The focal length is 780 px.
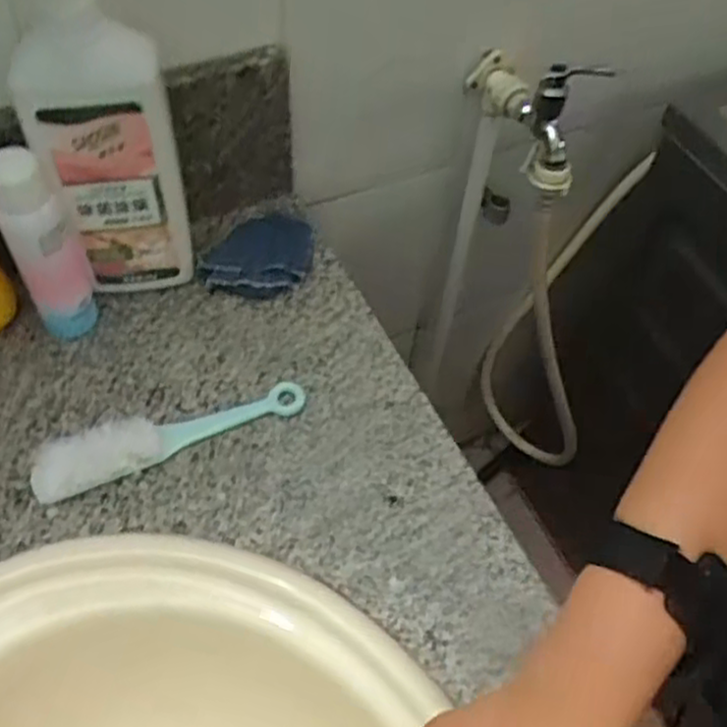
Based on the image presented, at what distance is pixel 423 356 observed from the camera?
4.132ft

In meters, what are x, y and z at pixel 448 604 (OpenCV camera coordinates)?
(0.058, 0.164, 0.537)

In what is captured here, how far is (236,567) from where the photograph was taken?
530 mm

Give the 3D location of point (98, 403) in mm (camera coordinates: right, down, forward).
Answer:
(-206, 31, 601)

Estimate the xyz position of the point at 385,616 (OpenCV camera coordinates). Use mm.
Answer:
(15, 170, 530)

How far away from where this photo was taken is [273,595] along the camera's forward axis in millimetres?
520

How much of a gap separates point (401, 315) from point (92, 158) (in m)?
0.690

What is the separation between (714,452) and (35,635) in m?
0.412

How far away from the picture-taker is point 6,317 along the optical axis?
61.1 cm

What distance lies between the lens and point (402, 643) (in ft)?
1.706

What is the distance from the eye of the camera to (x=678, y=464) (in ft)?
1.268

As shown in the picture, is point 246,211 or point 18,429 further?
point 246,211

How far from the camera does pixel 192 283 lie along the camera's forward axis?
66.3 cm

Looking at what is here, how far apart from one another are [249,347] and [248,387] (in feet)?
0.129

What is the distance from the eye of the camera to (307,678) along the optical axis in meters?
0.548

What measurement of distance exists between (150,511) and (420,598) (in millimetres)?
201

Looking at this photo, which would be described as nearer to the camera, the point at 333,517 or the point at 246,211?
the point at 333,517

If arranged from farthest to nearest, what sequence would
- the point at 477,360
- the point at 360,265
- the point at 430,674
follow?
the point at 477,360 → the point at 360,265 → the point at 430,674

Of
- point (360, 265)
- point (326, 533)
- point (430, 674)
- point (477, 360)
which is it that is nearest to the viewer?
point (430, 674)

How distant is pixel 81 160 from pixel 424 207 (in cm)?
51.0

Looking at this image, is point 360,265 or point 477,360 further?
point 477,360

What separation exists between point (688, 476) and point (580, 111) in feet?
1.928

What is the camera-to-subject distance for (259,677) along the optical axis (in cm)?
54.4
